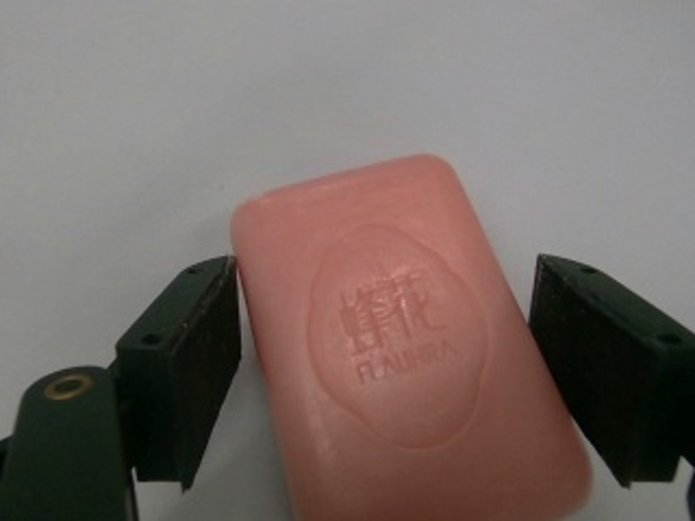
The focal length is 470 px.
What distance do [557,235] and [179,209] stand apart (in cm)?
10.4

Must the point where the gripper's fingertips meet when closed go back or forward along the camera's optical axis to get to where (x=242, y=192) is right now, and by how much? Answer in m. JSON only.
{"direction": "forward", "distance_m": 0.019}

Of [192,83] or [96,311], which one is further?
[192,83]

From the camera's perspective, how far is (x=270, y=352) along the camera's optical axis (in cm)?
8.9

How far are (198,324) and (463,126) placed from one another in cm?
10.4

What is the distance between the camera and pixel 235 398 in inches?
4.33

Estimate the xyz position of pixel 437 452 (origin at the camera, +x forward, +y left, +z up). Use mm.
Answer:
(80, -15, -33)

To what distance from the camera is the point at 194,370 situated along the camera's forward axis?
7.1 centimetres

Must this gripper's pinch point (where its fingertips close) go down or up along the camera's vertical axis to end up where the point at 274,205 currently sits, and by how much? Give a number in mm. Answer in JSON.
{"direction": "up", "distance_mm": 19}

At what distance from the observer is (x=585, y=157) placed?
0.14 m

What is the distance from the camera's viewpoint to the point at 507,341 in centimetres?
8.8

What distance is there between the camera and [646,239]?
12.8cm

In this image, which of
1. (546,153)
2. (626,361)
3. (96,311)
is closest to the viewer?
(626,361)

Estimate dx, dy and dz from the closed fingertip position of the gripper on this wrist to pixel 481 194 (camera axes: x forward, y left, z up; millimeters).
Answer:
(20, -31, 26)

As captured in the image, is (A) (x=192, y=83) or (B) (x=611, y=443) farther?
(A) (x=192, y=83)

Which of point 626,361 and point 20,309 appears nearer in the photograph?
point 626,361

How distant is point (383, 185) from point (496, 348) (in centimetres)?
4.1

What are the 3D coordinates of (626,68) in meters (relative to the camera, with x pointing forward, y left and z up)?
(0.153, -0.089, 0.062)

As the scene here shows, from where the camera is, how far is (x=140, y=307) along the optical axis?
11.9 cm

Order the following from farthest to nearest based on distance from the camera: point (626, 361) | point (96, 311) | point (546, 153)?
1. point (546, 153)
2. point (96, 311)
3. point (626, 361)

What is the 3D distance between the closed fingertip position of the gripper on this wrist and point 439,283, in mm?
25

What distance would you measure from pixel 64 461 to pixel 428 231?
7.2 cm

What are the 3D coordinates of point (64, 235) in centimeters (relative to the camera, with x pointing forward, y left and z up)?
(12.7, 7.8, 0.7)

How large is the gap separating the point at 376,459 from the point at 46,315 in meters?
0.09

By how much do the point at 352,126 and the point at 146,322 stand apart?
93 mm

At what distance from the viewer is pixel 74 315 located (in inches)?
4.64

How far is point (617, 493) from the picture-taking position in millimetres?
100
